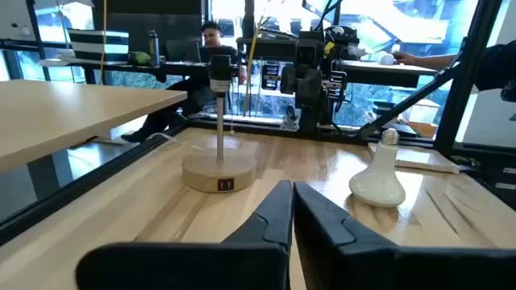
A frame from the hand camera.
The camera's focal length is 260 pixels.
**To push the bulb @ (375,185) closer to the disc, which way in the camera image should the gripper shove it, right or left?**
left

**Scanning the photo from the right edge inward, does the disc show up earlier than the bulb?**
no

